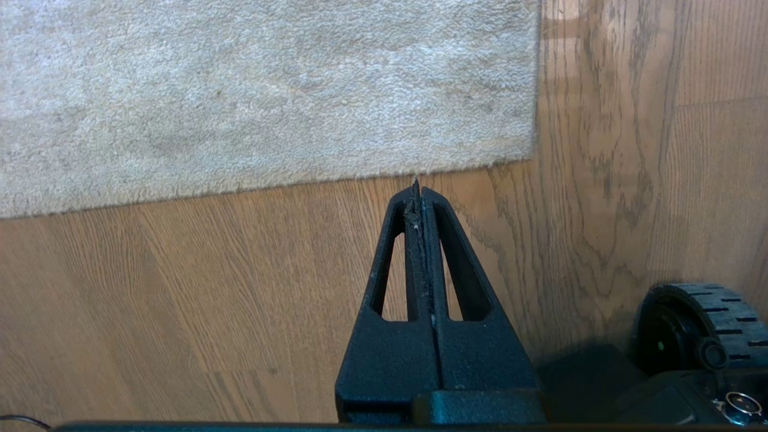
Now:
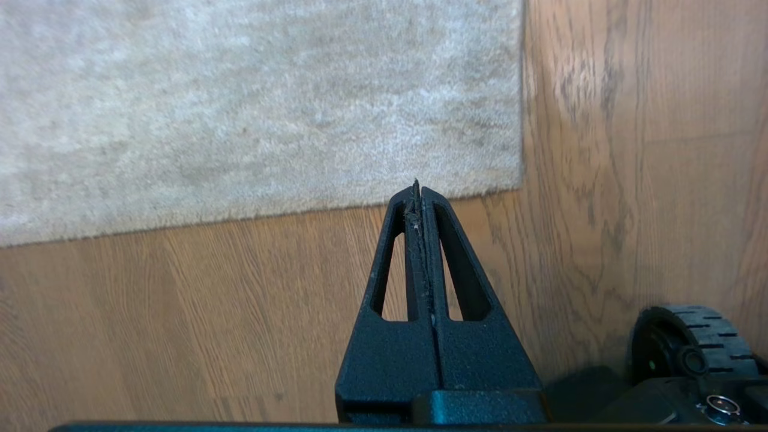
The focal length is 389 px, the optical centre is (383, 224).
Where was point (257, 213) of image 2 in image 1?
[239, 187]
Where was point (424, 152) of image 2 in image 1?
[425, 119]
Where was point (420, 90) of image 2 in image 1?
[420, 45]
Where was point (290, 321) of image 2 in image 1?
[281, 298]
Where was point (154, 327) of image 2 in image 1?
[138, 305]
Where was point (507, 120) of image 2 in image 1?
[521, 82]
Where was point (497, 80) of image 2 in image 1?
[510, 33]
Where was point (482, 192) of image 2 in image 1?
[489, 163]
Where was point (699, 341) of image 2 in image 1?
[716, 326]
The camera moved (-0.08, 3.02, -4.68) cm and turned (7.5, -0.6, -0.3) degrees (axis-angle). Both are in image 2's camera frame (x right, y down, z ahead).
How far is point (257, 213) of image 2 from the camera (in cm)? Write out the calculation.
In image 1: (239, 187)
Lens distortion: small
With the camera's turn undone = (239, 187) rotated by (-7.5, 0.6, 0.3) degrees = (244, 237)
Parallax in y = 237 - 213 = 24 px
Pixels from centre = 237 - 224 = 13 px
Depth = (focal length * move down - pixels from centre * move ahead) / parallax = (389 * 3.02 - 13 * (-4.68)) / 24 = (1174.78 - (-60.84)) / 24 = 1235.62 / 24 = 51.5 cm
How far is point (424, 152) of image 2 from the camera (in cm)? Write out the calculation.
In image 1: (425, 119)
Lens distortion: small
With the camera's turn undone = (425, 119) rotated by (-7.5, 0.6, 0.3) degrees = (428, 172)
Parallax in y = 172 - 152 = 20 px
Pixels from centre = 172 - 224 = -52 px
Depth = (focal length * move down - pixels from centre * move ahead) / parallax = (389 * 3.02 - (-52) * (-4.68)) / 20 = (1174.78 - 243.36) / 20 = 931.42 / 20 = 46.6 cm
